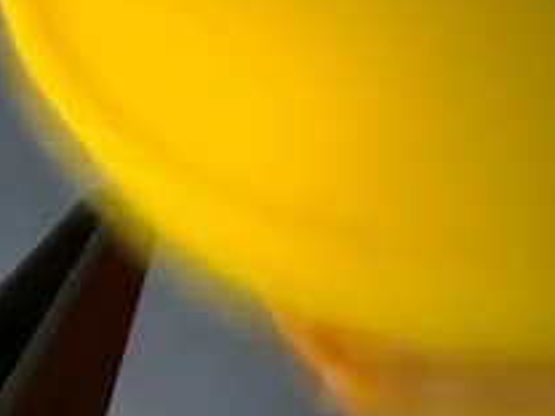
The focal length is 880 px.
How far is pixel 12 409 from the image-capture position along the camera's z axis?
85 millimetres

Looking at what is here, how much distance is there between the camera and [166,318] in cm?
28.2

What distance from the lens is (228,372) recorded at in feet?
0.885

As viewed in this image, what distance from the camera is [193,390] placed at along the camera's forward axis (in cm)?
26.9

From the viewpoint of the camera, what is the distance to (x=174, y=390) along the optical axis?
0.271m
